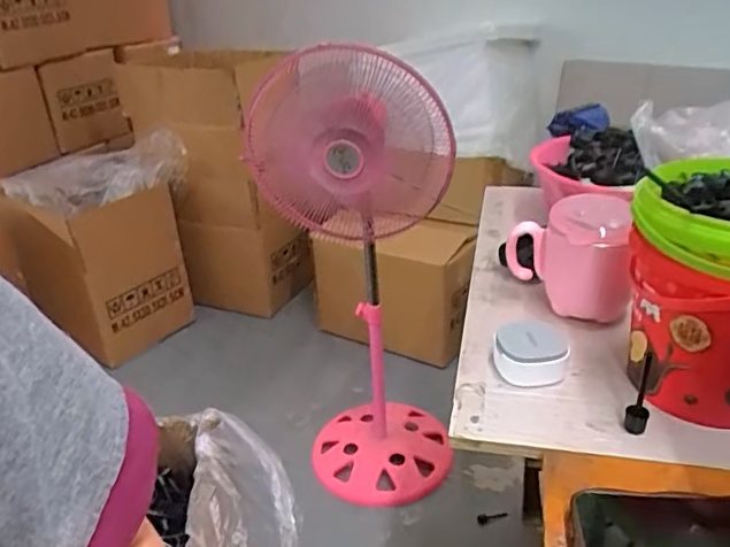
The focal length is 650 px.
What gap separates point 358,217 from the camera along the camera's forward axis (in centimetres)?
109.5

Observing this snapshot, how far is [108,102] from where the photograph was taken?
2238mm

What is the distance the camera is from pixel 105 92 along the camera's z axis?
226.0 cm

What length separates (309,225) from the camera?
3.677 feet

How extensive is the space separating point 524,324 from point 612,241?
0.10 meters

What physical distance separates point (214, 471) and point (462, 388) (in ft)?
1.40

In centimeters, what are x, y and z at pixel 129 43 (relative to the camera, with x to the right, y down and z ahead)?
(-81.7, -79.9, 224.5)

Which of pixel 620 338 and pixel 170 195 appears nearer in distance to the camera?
pixel 620 338

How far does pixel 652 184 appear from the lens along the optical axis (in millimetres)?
432

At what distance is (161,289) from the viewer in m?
1.90

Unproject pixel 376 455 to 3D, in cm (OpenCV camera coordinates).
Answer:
(2.4, 38.3, 135.9)

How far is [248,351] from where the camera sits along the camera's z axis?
1887 millimetres

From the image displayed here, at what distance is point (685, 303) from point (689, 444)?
0.10m

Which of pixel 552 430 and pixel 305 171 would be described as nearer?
pixel 552 430

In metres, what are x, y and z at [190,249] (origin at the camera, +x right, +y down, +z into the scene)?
(-0.521, -0.070, 1.931)

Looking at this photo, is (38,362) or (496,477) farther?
(496,477)

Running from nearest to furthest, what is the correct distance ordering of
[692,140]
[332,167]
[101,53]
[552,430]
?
[552,430]
[692,140]
[332,167]
[101,53]

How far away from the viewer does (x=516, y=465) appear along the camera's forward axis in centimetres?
130.4

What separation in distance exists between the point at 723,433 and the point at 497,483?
94.3 centimetres

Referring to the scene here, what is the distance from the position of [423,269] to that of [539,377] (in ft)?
3.58

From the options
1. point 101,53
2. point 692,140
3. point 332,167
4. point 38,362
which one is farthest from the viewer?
point 101,53

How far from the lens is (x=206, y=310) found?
1985 millimetres

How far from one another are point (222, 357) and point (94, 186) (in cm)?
63.0
